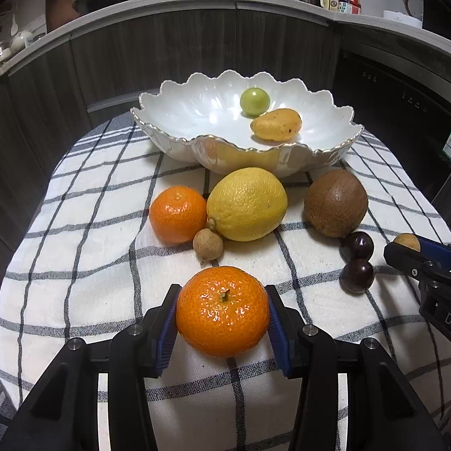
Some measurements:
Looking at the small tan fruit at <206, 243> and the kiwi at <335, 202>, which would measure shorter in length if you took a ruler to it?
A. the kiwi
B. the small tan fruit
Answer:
B
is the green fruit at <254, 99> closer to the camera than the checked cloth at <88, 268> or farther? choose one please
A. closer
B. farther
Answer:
B
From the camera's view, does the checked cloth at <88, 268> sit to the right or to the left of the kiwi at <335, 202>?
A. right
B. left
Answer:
B
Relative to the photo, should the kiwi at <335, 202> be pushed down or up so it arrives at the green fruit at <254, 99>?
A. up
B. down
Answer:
A
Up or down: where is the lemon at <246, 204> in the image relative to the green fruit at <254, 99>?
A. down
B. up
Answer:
A
